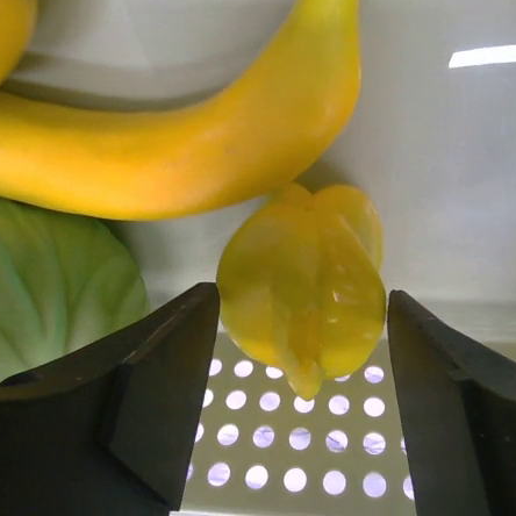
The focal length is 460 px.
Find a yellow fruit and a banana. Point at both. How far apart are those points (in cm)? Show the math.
Yellow fruit: at (299, 280), depth ≈ 12.9 cm
Banana: at (216, 152), depth ≈ 12.6 cm
Offset across the image ≈ 4.2 cm
Depth offset = 12.9 - 12.6 = 0.3 cm
Total distance = √(offset across the image² + depth offset²) = √(4.2² + 0.3²) = 4.2 cm
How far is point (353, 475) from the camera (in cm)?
17.4
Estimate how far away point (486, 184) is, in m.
0.160
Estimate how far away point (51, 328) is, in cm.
13.9
